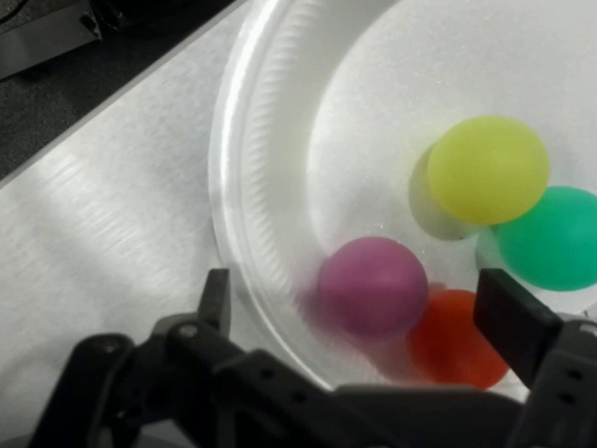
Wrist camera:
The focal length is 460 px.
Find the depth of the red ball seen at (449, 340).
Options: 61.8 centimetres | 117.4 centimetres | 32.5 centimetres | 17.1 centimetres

17.1 centimetres

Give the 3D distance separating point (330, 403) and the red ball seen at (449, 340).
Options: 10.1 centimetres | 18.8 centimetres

10.1 centimetres

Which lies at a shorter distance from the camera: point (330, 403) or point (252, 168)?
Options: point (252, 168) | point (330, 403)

point (330, 403)

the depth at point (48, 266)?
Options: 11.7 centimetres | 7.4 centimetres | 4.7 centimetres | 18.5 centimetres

18.5 centimetres

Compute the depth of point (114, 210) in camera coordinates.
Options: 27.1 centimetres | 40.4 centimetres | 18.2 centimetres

18.2 centimetres

